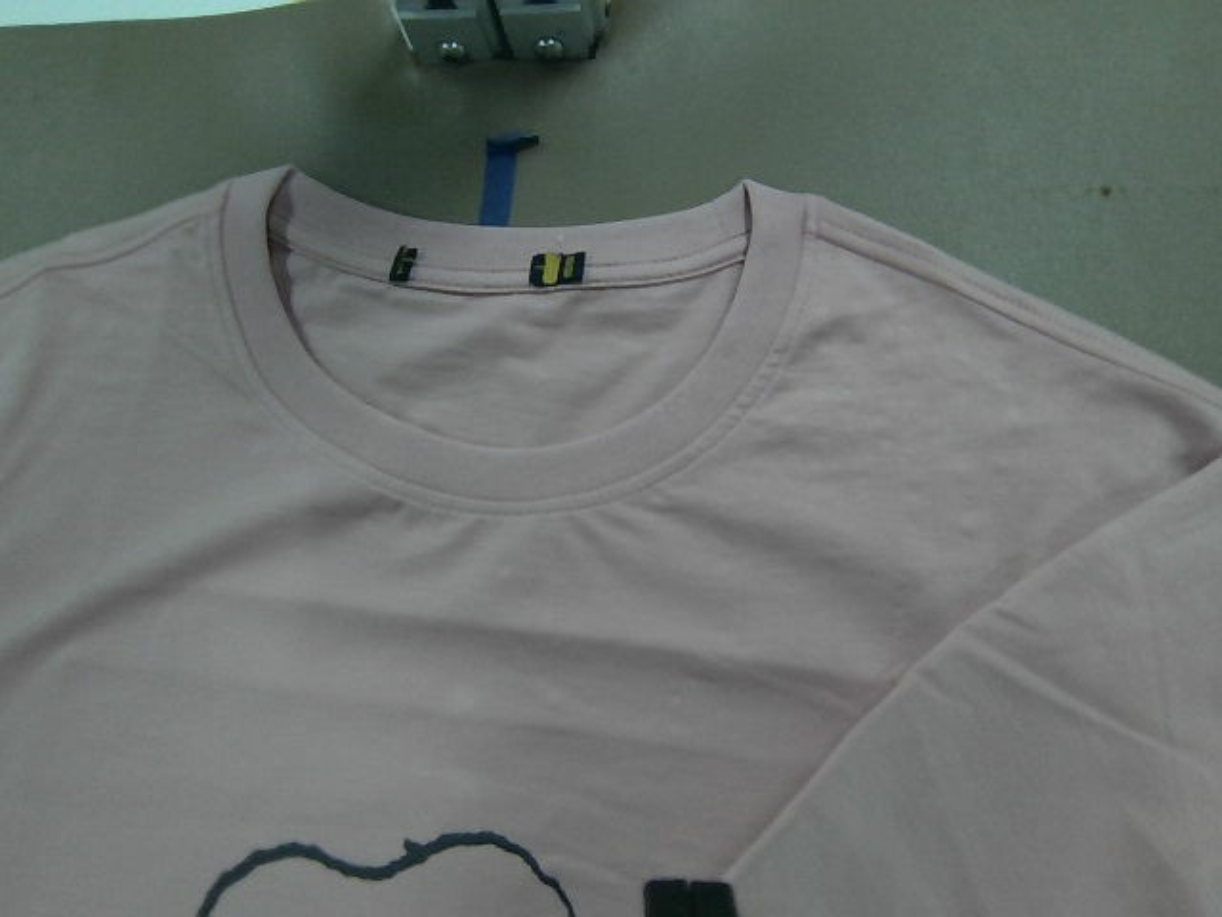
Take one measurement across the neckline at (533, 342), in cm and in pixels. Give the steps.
Real span ~ 17.2 cm
Edges: (239, 333), (783, 351)
Apparent span = sqrt((783 - 239)**2 + (351 - 333)**2) = 544 px
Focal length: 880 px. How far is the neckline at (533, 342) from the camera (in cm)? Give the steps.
Distance = focal length * real span / apparent span = 880 * 17.2 / 544 = 27.8 cm
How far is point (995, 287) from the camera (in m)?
0.256
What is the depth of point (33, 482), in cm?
27.8
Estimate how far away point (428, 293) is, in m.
0.280
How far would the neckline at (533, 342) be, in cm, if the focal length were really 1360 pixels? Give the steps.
Distance = focal length * real span / apparent span = 1360 * 17.2 / 544 = 43.0 cm
